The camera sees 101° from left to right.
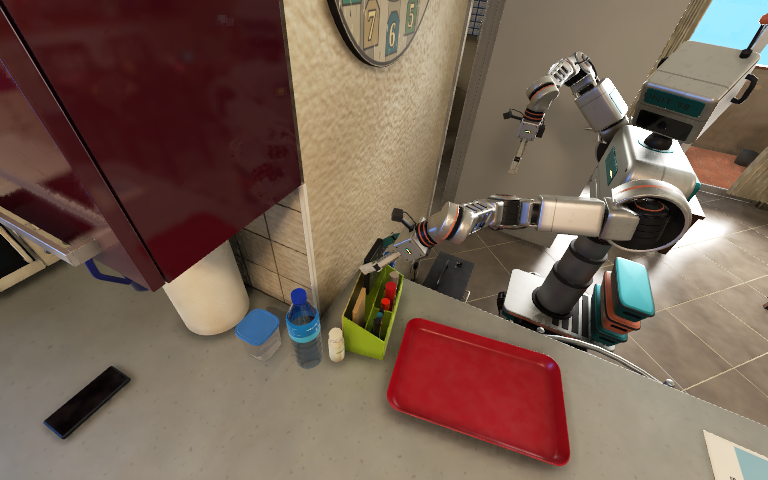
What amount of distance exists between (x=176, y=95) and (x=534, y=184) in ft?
8.199

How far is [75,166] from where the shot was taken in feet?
1.019

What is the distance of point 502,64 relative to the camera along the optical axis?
2.087m

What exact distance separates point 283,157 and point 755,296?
11.787ft

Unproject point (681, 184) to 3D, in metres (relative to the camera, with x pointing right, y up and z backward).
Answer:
(0.819, 0.153, -0.879)

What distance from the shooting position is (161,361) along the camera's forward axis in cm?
86.1

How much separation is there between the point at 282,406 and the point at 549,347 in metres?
0.783

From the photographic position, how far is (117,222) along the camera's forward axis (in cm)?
36.3

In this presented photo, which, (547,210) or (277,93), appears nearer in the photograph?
(277,93)

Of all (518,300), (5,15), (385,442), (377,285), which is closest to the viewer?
(5,15)

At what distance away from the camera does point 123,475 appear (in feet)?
2.217

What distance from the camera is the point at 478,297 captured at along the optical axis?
7.378 ft

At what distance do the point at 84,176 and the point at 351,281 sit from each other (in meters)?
0.841

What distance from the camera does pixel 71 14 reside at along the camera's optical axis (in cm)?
27.2

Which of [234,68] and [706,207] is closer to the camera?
[234,68]

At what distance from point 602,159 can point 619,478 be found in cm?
104.1

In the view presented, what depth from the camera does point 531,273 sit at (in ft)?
5.822

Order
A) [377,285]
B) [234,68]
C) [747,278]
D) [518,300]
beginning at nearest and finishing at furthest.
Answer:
[234,68], [377,285], [518,300], [747,278]

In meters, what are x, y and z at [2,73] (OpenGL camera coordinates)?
(-0.309, 0.135, -0.259)

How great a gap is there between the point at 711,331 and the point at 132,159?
3168 mm

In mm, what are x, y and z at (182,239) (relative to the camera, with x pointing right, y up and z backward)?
(-282, 1, -447)

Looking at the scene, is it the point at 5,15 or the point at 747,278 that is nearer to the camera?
the point at 5,15

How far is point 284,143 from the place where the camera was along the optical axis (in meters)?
0.570
